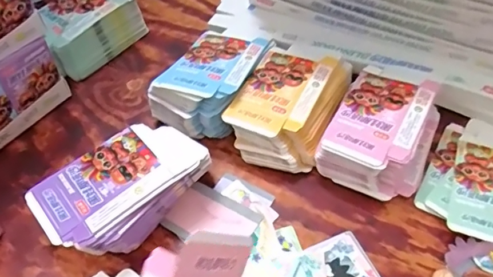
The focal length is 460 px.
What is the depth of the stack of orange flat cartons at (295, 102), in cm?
52.6
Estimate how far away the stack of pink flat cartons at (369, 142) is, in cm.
50.1
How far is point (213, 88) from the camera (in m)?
0.517
